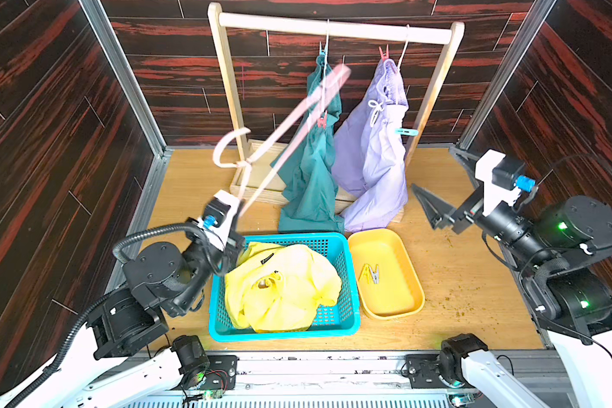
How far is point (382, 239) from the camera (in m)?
0.913
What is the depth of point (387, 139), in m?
0.706
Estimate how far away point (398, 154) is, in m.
0.690
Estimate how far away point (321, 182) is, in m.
0.754
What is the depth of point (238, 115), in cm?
93.2
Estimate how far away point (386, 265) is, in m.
0.918
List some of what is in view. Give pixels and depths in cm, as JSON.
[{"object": "yellow clothespin", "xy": [366, 274], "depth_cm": 89.4}, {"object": "yellow plastic tray", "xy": [388, 279], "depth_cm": 88.8}]
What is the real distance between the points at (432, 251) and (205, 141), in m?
0.904
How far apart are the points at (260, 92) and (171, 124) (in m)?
0.375
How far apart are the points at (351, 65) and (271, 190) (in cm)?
46.2
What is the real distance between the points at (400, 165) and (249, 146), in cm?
63.1
